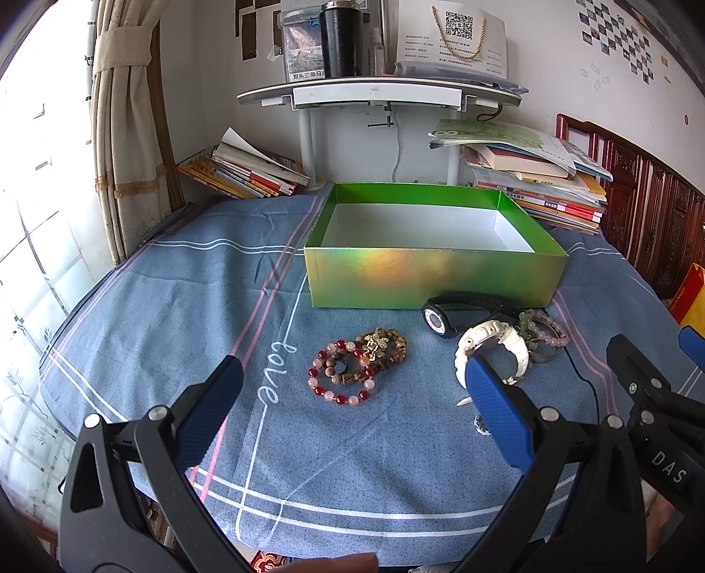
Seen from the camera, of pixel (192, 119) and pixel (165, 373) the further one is pixel (192, 119).
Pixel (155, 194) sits 431 millimeters from the camera.
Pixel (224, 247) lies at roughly 384 millimeters from the camera.
